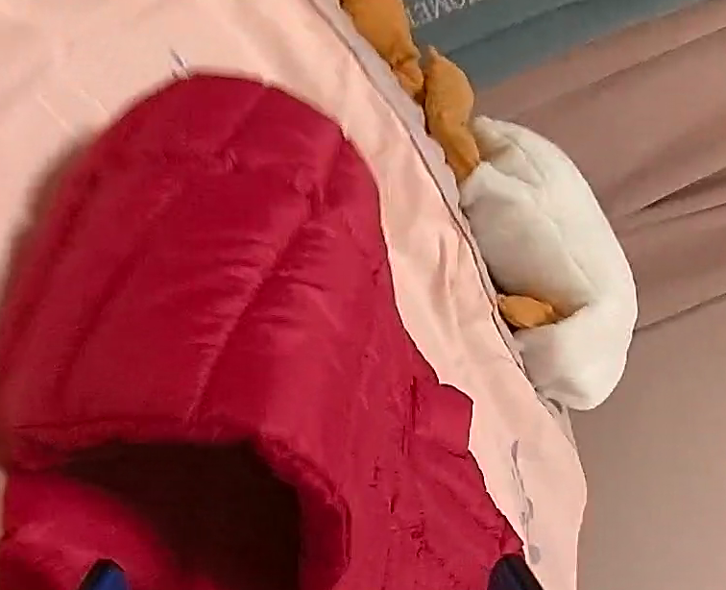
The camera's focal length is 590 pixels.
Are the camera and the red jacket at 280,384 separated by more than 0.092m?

Yes

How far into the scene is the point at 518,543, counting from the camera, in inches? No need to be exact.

19

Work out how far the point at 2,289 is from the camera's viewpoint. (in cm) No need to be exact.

17

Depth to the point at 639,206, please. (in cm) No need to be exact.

142

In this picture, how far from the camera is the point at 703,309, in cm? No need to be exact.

161

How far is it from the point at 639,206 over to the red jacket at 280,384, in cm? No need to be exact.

150

